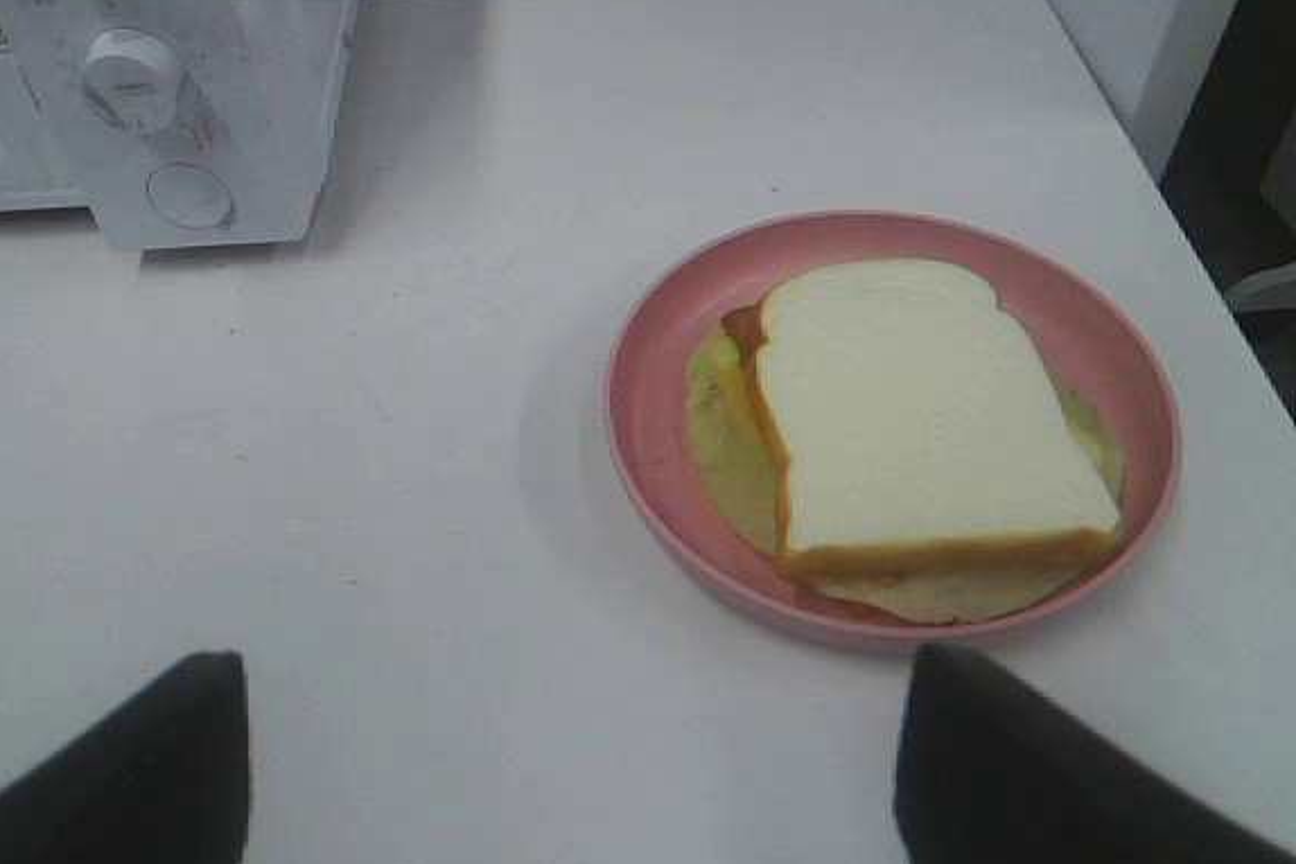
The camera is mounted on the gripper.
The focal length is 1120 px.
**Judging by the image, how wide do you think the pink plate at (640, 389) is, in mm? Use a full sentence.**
In reality, the pink plate at (640, 389) is 202 mm wide.

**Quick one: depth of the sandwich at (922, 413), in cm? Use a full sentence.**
The z-distance from the camera to the sandwich at (922, 413) is 39.3 cm.

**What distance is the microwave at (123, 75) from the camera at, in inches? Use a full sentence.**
Along the camera's viewing axis, the microwave at (123, 75) is 17.2 in out.

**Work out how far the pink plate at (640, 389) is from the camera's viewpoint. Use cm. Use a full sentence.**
The camera is separated from the pink plate at (640, 389) by 45.3 cm.

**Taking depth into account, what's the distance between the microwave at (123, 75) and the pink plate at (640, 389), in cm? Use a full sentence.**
A straight line from the microwave at (123, 75) to the pink plate at (640, 389) would be 23.3 cm long.

